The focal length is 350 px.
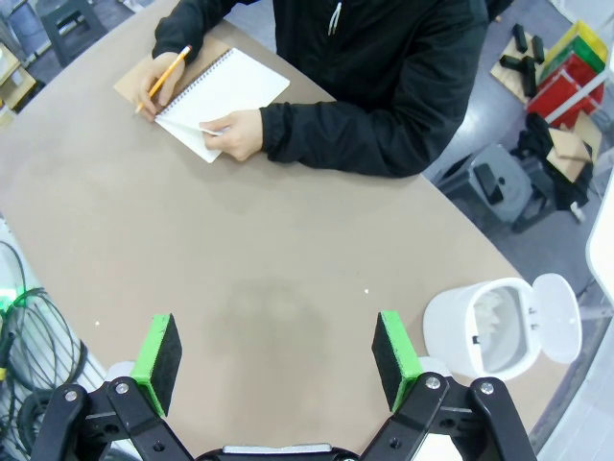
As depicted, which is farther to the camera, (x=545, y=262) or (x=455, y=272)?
(x=545, y=262)

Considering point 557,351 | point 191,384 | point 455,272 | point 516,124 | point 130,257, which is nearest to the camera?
point 557,351

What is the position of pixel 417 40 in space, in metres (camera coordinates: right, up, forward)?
(0.165, 0.298, 0.449)

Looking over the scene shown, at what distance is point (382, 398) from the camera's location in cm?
49.1

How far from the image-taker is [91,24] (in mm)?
1424

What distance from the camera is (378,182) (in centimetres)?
56.4

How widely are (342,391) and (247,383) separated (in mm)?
141

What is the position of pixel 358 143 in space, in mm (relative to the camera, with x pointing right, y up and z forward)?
(75, 143, 508)

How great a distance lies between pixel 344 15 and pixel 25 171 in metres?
0.648

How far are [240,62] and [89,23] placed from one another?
1.640 meters

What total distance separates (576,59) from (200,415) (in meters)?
2.317

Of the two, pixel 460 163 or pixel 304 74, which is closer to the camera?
pixel 304 74

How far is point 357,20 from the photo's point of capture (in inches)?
18.66

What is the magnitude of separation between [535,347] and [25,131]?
38.52 inches

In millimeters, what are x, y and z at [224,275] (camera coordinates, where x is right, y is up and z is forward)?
(-125, -54, 509)

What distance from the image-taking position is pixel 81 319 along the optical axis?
1.537 feet

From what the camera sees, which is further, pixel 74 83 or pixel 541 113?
pixel 541 113

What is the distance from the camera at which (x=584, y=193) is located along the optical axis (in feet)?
3.524

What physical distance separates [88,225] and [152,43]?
391mm

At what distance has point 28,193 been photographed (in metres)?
0.500

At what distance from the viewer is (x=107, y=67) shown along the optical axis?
56.9cm

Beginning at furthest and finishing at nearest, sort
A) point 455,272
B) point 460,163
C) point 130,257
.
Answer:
point 460,163 > point 455,272 > point 130,257

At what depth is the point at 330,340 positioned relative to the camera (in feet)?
1.649
